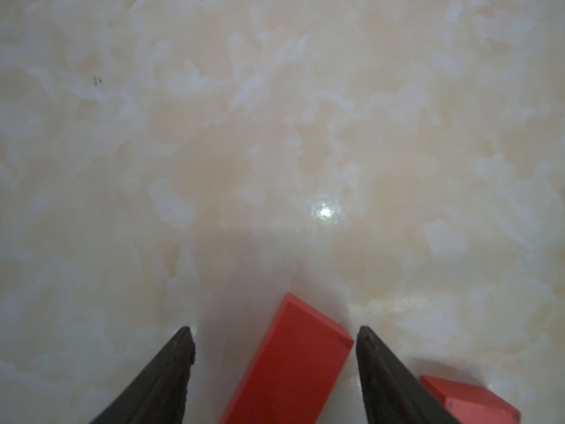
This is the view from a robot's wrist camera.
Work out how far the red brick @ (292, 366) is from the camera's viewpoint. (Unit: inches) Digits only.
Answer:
3.4
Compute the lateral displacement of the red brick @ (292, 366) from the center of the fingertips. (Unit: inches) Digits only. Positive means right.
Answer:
0.2
